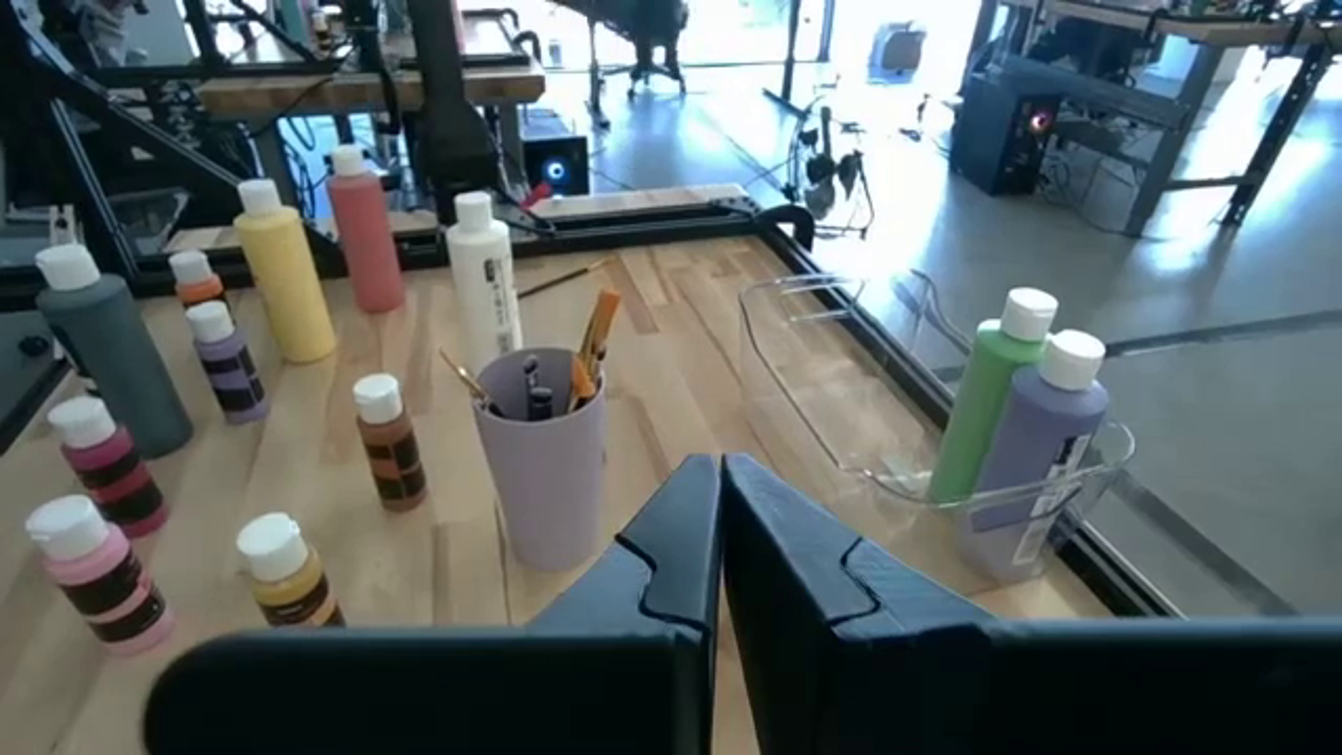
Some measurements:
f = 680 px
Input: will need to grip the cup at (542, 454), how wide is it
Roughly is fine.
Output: 7 centimeters
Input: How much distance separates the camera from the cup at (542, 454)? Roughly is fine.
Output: 38 centimeters
